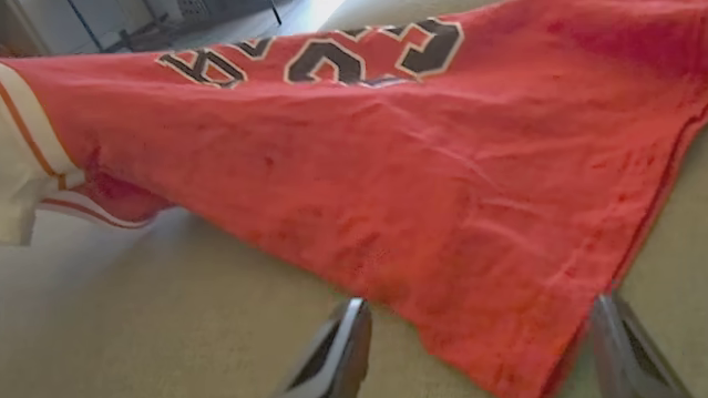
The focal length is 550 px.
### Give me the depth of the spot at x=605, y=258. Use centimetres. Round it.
19

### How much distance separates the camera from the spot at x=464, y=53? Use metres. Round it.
0.32

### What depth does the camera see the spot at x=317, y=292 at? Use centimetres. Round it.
25

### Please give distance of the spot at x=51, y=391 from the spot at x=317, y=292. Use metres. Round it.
0.13

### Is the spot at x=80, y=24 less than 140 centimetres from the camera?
No

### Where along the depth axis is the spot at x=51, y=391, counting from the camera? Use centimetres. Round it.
28

